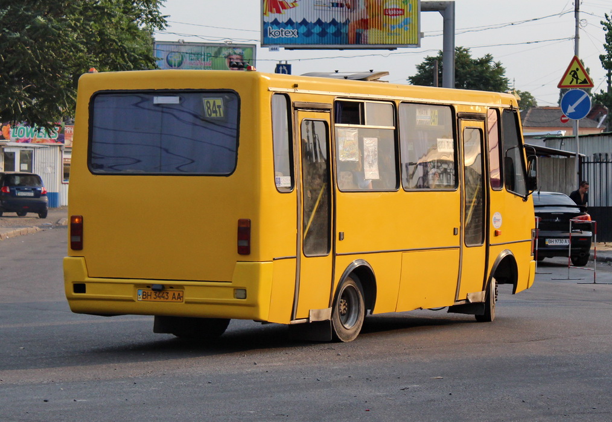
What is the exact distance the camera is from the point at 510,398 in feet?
24.2

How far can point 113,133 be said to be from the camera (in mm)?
9773

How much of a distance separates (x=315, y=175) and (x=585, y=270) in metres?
13.0

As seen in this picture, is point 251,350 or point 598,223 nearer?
point 251,350

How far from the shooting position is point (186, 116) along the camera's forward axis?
9.49m

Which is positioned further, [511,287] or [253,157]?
[511,287]

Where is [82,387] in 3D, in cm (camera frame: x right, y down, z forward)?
(-166, 132, 766)

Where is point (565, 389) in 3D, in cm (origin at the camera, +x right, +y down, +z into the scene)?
(196, 134, 776)

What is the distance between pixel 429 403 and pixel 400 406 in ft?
0.79

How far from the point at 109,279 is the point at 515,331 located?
4640 mm

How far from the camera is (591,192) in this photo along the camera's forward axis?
2948 cm

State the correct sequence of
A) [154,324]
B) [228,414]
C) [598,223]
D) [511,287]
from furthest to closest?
[598,223], [511,287], [154,324], [228,414]

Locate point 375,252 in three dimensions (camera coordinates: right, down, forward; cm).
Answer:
(72, 43, 1063)

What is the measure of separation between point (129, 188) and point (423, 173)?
3426 mm

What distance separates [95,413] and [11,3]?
88.5 feet

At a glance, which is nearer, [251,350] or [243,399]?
[243,399]

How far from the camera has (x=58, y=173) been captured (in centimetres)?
5953

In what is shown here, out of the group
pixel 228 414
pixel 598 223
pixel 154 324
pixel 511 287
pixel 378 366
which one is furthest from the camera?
pixel 598 223

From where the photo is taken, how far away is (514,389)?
7.72 metres

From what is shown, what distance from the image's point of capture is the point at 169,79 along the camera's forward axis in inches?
376

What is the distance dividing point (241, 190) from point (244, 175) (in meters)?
0.14

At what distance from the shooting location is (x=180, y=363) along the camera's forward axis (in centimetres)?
889

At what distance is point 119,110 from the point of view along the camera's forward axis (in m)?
9.74
